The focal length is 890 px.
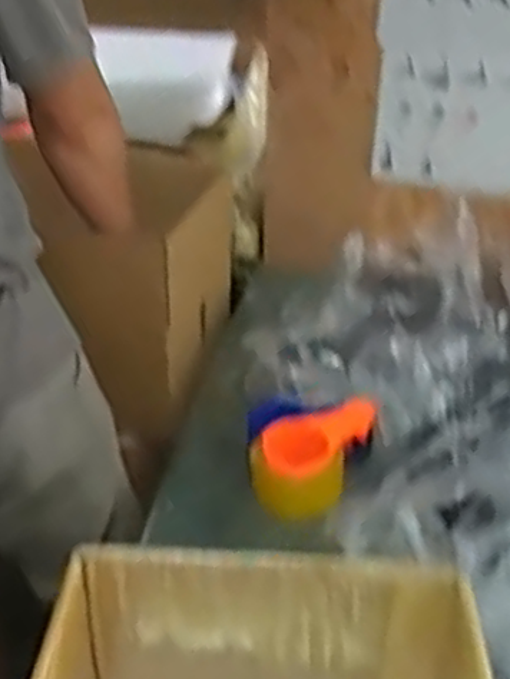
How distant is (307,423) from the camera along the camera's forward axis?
3.446 feet

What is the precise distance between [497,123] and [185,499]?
67.4cm

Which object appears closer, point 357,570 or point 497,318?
point 357,570

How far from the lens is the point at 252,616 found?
0.71 metres

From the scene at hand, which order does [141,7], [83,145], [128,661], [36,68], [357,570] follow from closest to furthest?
[357,570], [128,661], [36,68], [83,145], [141,7]

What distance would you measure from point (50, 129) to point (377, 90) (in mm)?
509

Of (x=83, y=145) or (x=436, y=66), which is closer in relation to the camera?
(x=83, y=145)

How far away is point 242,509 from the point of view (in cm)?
102.8

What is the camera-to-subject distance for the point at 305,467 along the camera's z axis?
1.02 m

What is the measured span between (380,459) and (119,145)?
0.49 metres

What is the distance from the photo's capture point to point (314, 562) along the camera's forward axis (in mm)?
677

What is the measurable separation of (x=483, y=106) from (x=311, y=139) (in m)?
0.26

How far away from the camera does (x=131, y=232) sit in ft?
4.41

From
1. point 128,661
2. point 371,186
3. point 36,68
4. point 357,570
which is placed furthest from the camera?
point 371,186

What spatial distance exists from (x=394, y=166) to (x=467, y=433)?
1.500 feet

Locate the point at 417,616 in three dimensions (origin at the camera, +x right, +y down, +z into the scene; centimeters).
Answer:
(11.9, 20.4, 66.7)

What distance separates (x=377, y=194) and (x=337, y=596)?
0.80m

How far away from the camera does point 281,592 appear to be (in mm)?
688

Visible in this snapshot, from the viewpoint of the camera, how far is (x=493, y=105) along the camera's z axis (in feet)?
4.06

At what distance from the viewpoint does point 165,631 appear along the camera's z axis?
71.9 centimetres

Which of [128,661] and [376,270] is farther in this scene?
[376,270]

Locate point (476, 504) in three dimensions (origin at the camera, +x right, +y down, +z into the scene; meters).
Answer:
(0.204, 0.152, 0.834)

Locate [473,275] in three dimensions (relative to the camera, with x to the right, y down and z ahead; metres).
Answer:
(0.286, -0.084, 1.179)
